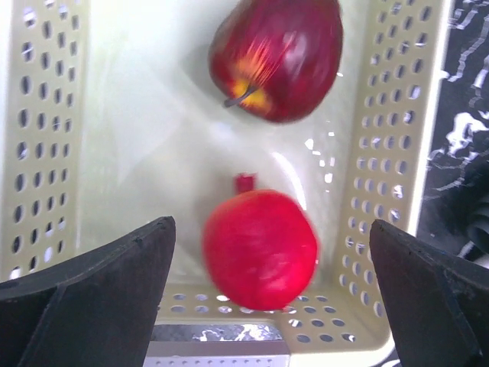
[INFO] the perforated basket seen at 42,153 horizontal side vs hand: Left
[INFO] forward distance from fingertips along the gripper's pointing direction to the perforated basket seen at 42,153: 3.9 centimetres
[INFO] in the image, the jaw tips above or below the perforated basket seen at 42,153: Below
